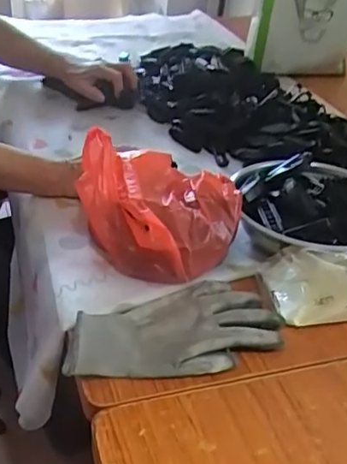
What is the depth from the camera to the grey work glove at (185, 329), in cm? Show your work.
Opposite edges: (66, 341), (280, 320)
Physical size parallel to the image plane ≈ 21.5 cm
Size in pixels = √((280 - 66)² + (341 - 320)²) = 215 px
Focal length ≈ 560 px
Distance = focal length × physical size / size in pixels = 560 × 21.5 / 215 = 56.0 cm
